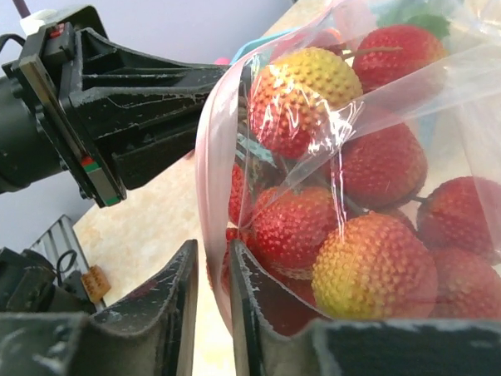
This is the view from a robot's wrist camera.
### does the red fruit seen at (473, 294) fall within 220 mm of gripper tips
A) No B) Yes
B) Yes

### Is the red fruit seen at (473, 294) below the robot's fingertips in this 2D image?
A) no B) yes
B) yes

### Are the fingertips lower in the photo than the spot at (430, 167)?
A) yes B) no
A) yes

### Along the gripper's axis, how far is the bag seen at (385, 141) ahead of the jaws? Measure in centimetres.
1.7 cm.

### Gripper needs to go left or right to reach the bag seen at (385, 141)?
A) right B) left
A) right

